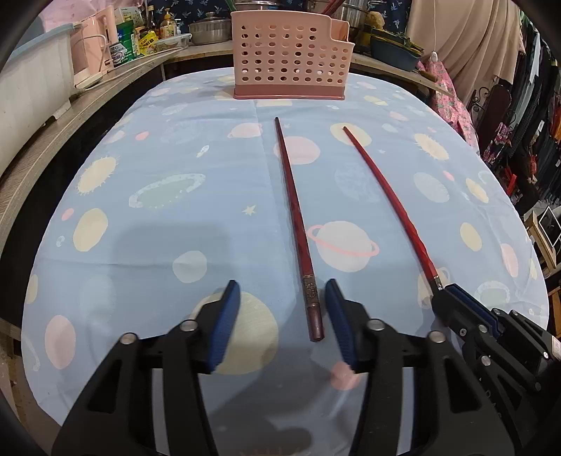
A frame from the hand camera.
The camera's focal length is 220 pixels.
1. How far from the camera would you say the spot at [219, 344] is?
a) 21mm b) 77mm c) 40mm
b
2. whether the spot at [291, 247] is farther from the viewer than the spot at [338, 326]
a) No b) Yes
b
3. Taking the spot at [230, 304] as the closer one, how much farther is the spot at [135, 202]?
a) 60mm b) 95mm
a
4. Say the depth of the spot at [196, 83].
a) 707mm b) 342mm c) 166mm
b
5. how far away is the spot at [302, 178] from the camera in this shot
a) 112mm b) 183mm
b
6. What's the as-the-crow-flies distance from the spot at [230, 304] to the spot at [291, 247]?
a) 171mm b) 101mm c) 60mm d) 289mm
c
